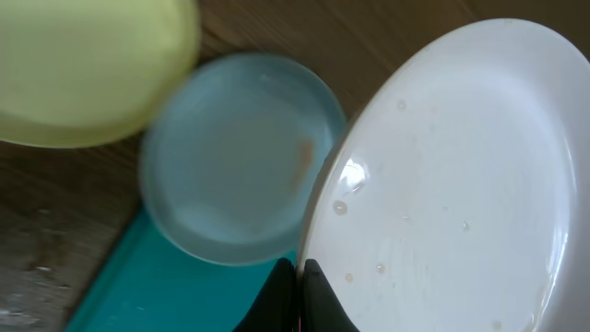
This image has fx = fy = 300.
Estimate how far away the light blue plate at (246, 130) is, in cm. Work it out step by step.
Actual span ≈ 20.5 cm
Opposite edges: (195, 256), (276, 56)
Apparent span = √((276 − 195)² + (256 − 56)²) = 216 px
Distance = focal length × actual span ÷ apparent span = 300 × 20.5 ÷ 216 = 28.5 cm
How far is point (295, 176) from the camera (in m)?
0.308
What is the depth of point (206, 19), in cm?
25.9
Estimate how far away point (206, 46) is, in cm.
26.2
